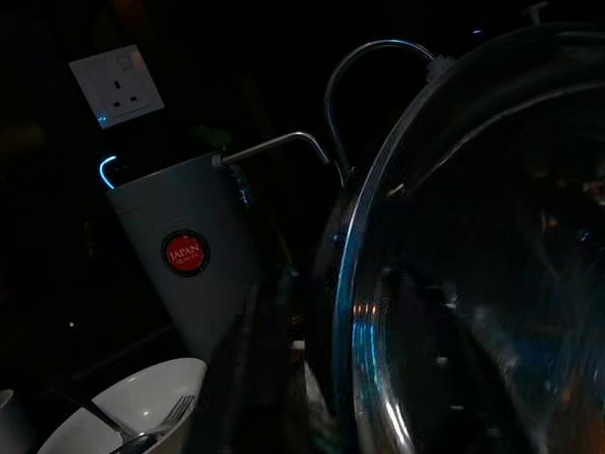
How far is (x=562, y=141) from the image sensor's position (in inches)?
5.21

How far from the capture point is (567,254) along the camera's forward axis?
5.44 inches

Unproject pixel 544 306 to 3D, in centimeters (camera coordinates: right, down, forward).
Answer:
(8.0, 2.6, 13.5)

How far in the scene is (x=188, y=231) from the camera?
0.412 m

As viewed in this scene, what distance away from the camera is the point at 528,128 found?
12.9cm

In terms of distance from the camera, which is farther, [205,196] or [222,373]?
[205,196]

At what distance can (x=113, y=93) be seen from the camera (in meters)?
0.520

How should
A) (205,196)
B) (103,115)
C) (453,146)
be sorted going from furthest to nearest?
1. (103,115)
2. (205,196)
3. (453,146)

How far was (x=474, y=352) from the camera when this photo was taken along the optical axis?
0.072 m

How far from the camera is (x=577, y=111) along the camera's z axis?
0.127m

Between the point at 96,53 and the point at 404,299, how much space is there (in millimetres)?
545

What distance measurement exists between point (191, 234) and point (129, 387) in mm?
176

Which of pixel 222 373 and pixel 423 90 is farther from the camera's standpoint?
pixel 423 90

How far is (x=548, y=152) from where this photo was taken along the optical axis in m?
0.133

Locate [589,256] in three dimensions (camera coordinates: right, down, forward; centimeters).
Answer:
(9.8, 1.0, 13.8)

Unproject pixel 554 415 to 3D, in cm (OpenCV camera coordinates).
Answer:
(7.8, 5.9, 12.5)

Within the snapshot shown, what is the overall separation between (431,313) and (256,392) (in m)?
0.048

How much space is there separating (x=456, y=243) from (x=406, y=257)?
0.023 m

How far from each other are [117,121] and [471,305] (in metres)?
0.514

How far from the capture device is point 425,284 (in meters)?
0.117

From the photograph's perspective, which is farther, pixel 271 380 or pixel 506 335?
pixel 506 335

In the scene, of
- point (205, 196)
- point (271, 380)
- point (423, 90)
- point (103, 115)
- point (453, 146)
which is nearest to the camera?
point (271, 380)
